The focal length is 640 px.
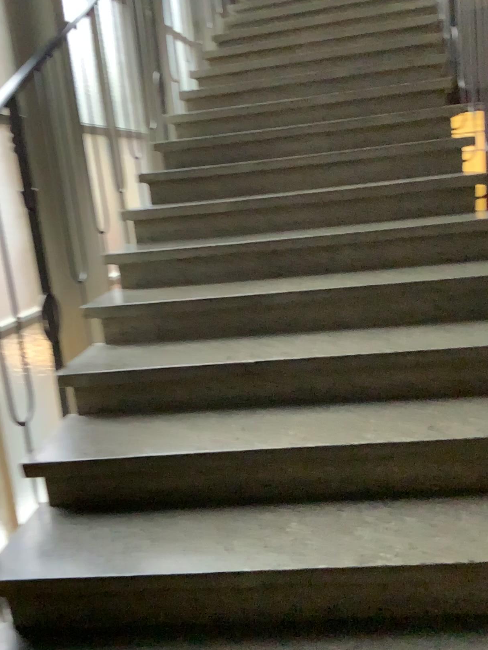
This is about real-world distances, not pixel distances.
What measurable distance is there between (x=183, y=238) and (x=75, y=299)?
2.24 feet

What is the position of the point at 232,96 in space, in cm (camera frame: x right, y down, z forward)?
(-7, -142, 390)

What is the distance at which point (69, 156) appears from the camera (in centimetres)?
289

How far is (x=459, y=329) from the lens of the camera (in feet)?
6.81

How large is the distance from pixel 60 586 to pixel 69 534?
0.62 ft

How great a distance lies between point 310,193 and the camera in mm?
2936

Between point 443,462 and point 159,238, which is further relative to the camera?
point 159,238

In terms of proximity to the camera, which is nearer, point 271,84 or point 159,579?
point 159,579

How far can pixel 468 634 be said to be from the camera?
1453 millimetres

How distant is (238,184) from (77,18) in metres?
1.08

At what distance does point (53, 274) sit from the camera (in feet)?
10.2

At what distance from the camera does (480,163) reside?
275 centimetres

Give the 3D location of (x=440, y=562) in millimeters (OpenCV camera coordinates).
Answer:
(445, 535, 1466)

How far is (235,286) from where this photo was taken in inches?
94.7

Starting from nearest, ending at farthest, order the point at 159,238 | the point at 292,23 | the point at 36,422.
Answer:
1. the point at 36,422
2. the point at 159,238
3. the point at 292,23

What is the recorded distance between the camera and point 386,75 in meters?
3.59

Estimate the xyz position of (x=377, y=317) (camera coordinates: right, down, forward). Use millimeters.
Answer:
(476, -29, 2274)

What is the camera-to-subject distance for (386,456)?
1756 millimetres

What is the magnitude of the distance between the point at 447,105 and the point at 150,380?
215 centimetres

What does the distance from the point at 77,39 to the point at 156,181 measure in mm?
753

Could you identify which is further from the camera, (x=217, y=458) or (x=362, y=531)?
(x=217, y=458)

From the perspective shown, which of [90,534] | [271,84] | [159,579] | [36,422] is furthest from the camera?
[271,84]

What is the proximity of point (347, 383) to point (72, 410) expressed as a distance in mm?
911
